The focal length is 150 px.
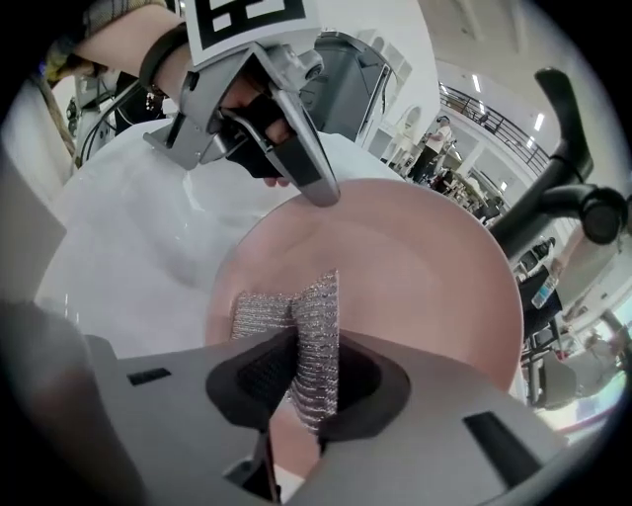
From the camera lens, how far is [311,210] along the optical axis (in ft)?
0.456

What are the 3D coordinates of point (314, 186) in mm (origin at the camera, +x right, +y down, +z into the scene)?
(1, -55, 115)

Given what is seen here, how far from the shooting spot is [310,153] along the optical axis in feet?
0.298

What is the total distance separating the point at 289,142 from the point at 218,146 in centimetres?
5.8

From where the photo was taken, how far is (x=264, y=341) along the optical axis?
0.268 feet

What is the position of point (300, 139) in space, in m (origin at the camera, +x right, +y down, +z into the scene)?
(-0.008, -0.074, 0.082)

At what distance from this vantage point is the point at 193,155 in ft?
0.289

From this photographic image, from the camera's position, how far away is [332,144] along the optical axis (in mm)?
249

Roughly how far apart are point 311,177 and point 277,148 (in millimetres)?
33

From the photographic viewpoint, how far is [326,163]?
0.104 m

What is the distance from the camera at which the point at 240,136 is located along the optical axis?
0.097 meters

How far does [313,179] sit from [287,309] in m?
0.106

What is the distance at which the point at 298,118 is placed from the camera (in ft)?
0.242

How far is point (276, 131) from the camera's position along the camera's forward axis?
81 mm

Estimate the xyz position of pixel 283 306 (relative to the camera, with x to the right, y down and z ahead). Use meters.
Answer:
(-0.024, 0.043, 0.117)

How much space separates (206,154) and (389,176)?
0.245 metres
